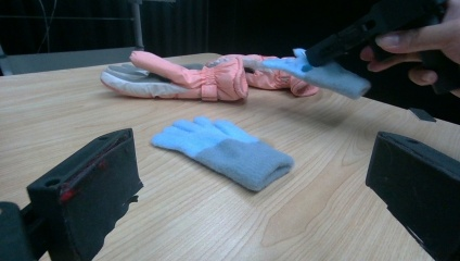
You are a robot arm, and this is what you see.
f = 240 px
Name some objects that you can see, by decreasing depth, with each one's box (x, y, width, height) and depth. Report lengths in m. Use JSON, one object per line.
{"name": "pink winter glove", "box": [214, 54, 105, 43], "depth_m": 0.400}
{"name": "pink winter glove", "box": [101, 51, 146, 50], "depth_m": 0.335}

